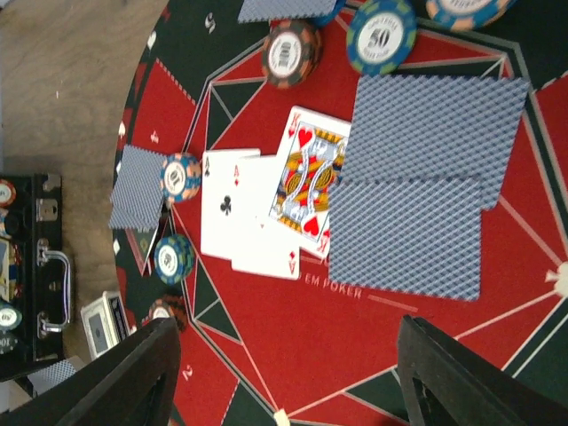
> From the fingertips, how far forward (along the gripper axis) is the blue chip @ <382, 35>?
5.7in
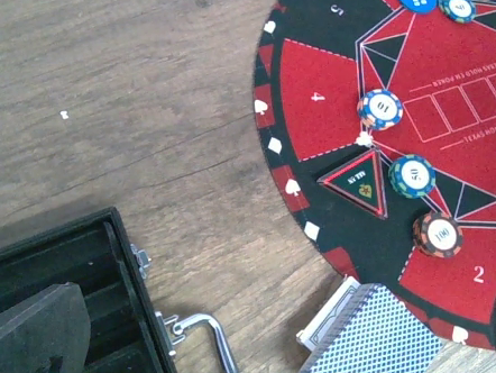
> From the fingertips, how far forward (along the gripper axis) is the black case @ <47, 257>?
7.4in
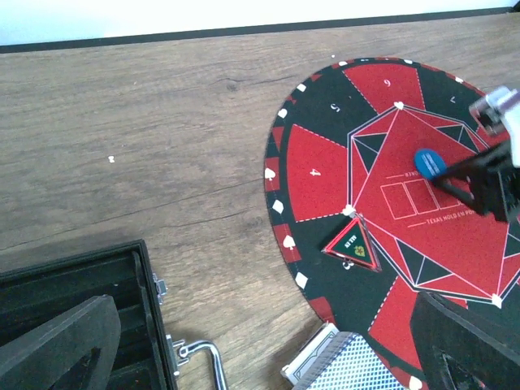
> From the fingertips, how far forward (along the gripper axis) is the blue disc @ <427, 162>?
13.2in
